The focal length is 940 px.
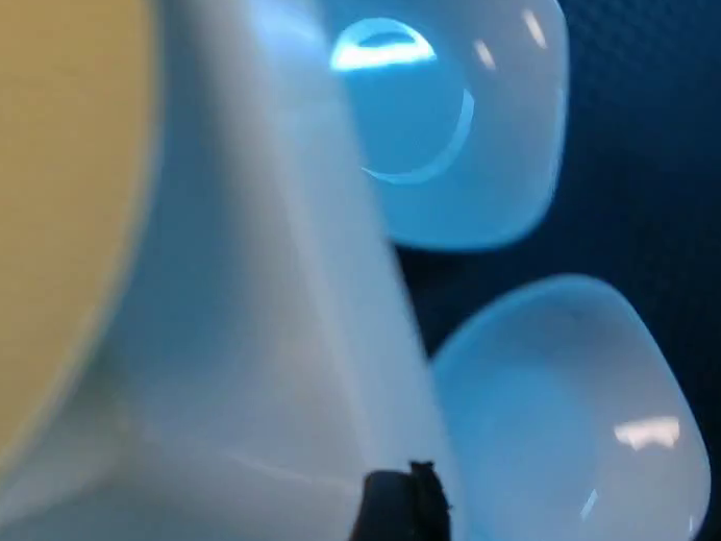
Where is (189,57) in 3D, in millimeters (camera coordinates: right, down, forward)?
(-34, -43, 190)

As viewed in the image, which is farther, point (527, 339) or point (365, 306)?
point (527, 339)

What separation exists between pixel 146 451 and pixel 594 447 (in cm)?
17.8

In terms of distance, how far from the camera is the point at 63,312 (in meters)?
0.16

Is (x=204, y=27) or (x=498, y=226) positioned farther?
(x=498, y=226)

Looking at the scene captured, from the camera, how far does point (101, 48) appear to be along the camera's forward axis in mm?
177

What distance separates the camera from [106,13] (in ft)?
0.58

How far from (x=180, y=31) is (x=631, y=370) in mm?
247

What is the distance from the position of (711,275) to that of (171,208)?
286 mm

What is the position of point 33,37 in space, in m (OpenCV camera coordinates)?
(-0.063, -0.045, 0.182)

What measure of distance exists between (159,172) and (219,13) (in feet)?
0.15

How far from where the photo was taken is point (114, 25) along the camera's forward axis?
17.7cm

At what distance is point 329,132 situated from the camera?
0.19 meters

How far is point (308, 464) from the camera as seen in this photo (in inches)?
7.70

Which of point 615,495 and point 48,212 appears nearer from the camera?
point 48,212

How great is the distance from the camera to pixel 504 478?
34.8 centimetres

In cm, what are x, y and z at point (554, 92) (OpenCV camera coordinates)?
(7.5, -6.9, 36.9)

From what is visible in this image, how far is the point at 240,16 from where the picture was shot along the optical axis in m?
0.19

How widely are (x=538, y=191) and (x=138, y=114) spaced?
0.21m

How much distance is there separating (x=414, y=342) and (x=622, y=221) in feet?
0.78

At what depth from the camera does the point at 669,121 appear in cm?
42.8
